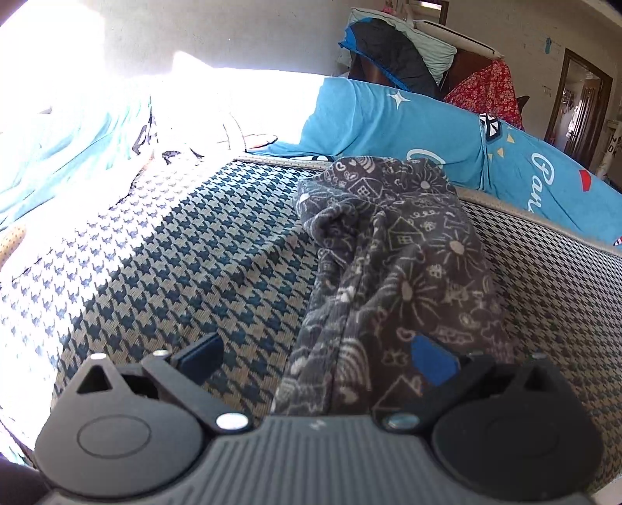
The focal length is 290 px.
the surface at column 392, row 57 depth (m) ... 1.019
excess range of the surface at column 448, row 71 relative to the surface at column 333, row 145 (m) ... 0.553
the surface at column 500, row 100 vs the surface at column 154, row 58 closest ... surface at column 154, row 58
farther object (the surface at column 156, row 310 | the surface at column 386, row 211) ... surface at column 386, row 211
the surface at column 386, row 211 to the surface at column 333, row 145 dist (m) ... 0.274
